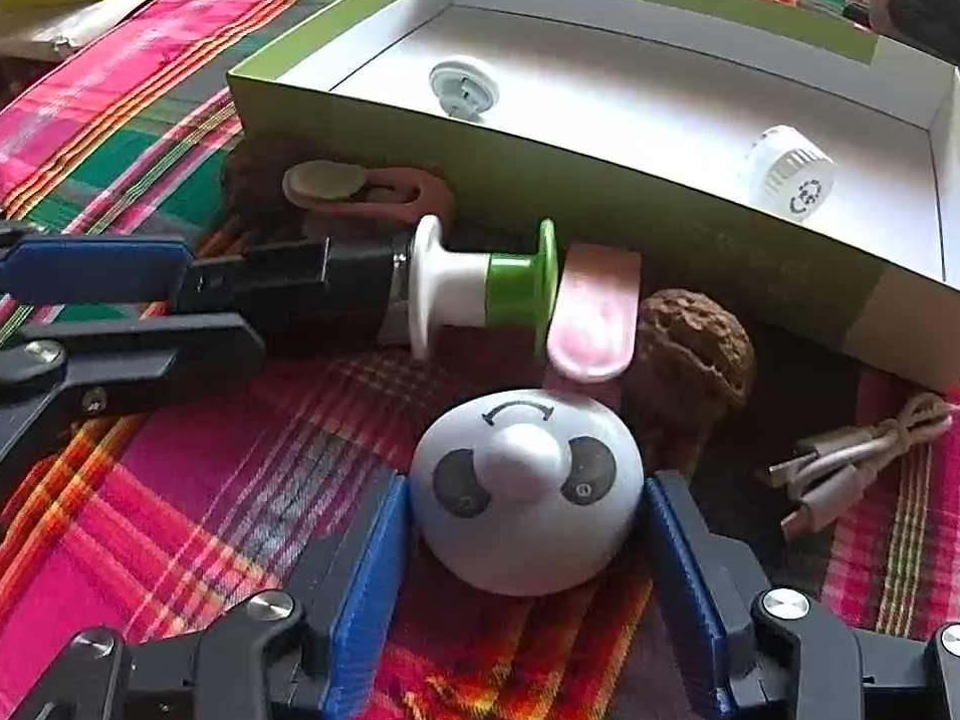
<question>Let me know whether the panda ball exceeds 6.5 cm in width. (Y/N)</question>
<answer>N</answer>
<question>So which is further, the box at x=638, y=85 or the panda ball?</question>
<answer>the box</answer>
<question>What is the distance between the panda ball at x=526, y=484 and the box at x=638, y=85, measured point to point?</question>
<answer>approx. 18 cm</answer>
